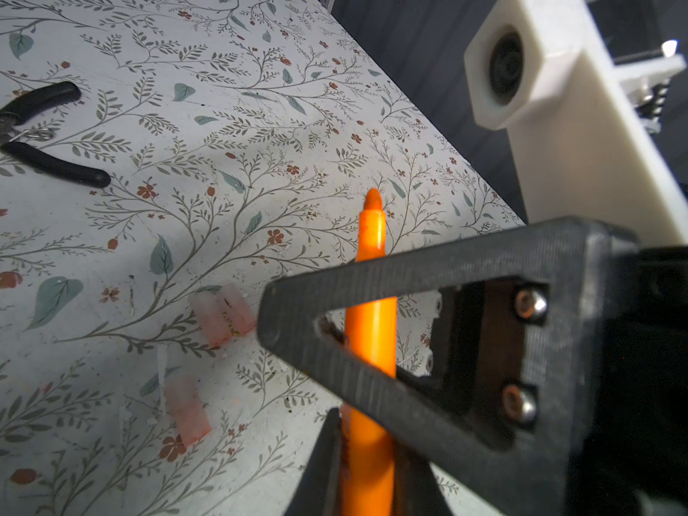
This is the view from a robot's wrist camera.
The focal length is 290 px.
The floral-print table at <86, 267> lies at roughly 20.9 centimeters from the camera.
Pixel <567, 317> lies at roughly 5.8 centimeters from the camera.
Pixel <545, 316> lies at roughly 6.1 centimeters from the camera.
Pixel <47, 289> lies at roughly 19.6 centimeters from the camera.
Pixel <26, 49> lies at roughly 27.1 centimeters from the camera.
